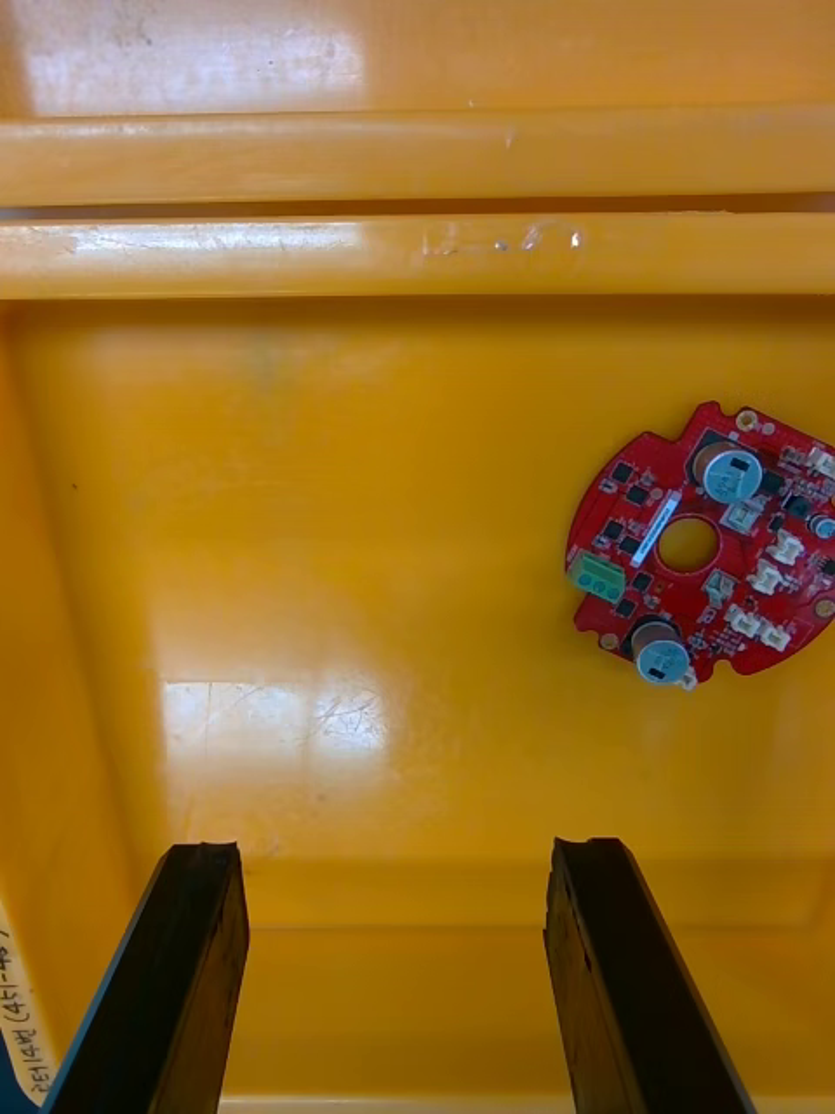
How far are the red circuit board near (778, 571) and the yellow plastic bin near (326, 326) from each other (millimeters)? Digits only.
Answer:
162
